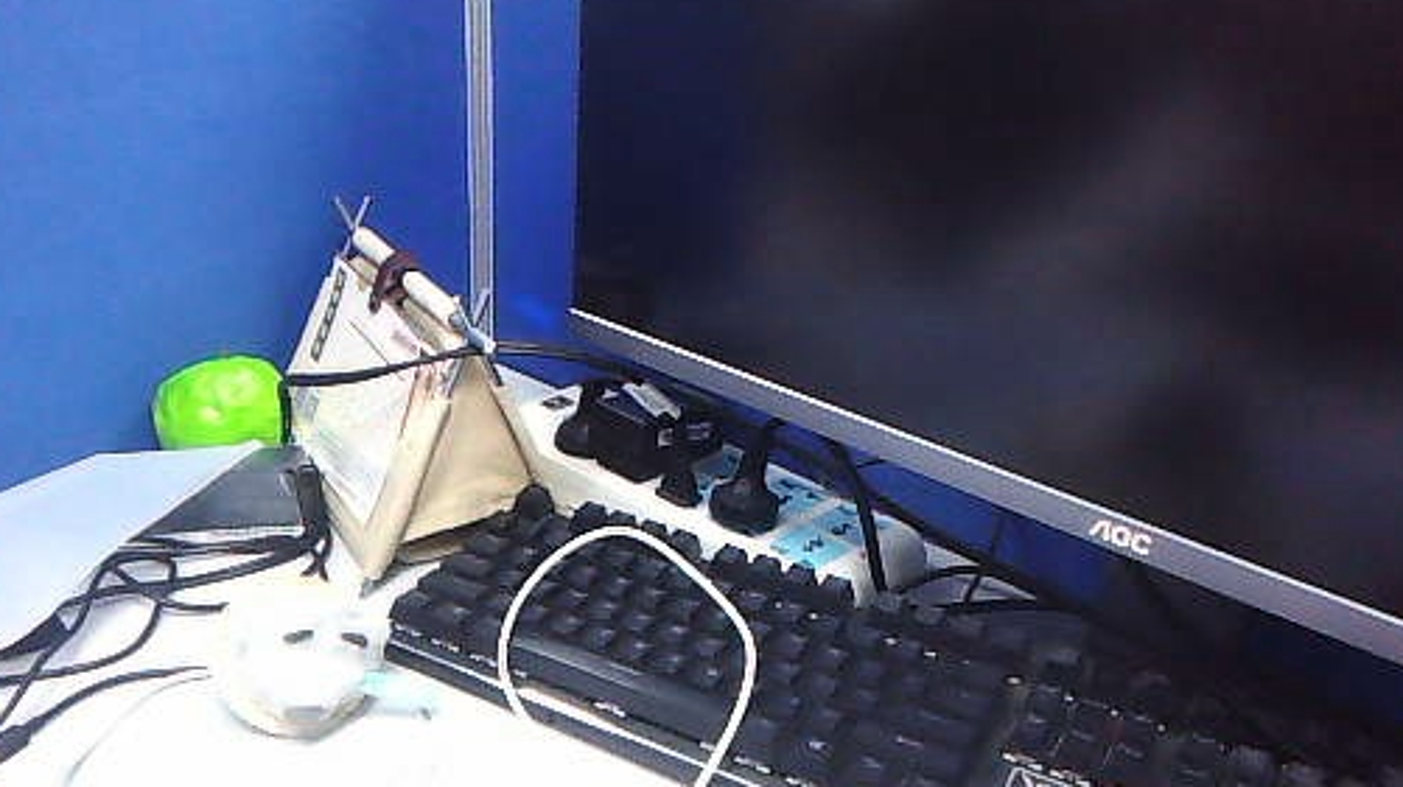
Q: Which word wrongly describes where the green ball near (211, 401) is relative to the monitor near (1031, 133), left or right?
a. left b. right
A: b.
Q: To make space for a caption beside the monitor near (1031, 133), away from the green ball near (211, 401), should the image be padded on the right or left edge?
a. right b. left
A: a.
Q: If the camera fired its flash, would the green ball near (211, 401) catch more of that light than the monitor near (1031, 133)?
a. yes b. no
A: b.
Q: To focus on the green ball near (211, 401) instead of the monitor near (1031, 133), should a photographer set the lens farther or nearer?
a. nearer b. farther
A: b.
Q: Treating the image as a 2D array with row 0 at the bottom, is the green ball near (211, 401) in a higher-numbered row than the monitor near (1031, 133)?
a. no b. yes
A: a.
